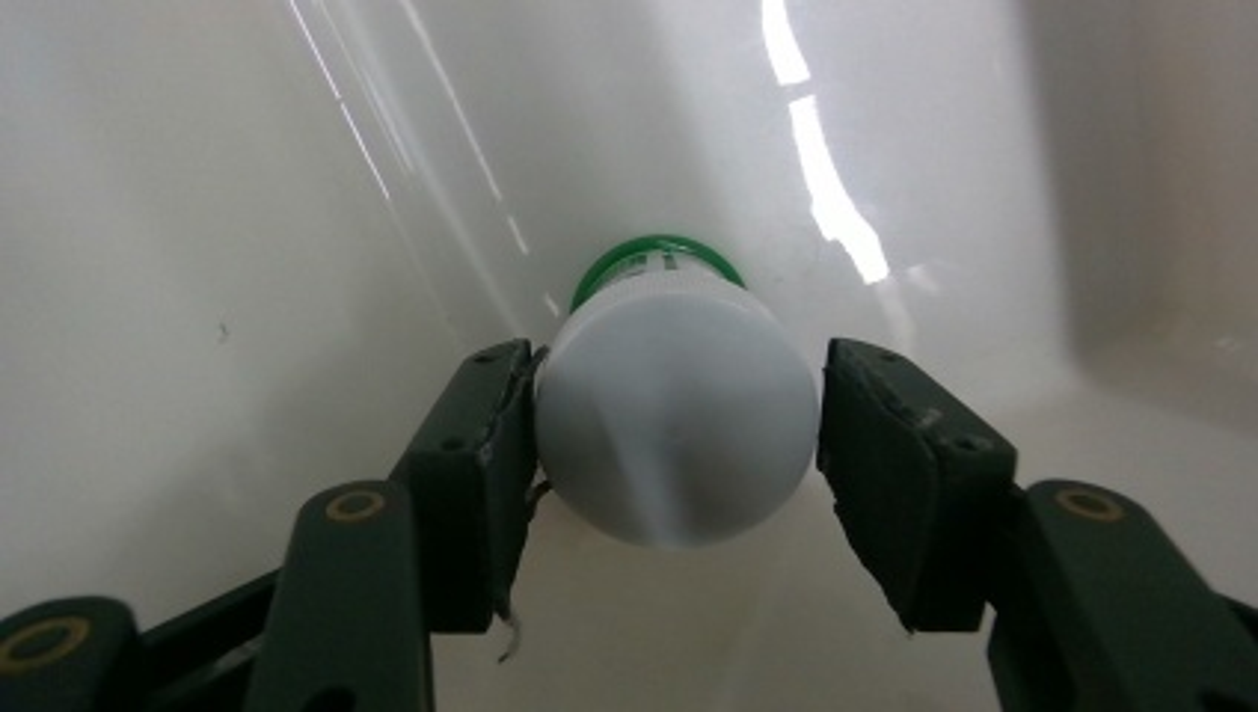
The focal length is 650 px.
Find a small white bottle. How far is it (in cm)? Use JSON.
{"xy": [674, 413], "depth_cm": 8.4}
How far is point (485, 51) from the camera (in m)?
0.126
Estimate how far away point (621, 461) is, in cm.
8.6
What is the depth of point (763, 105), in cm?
12.9
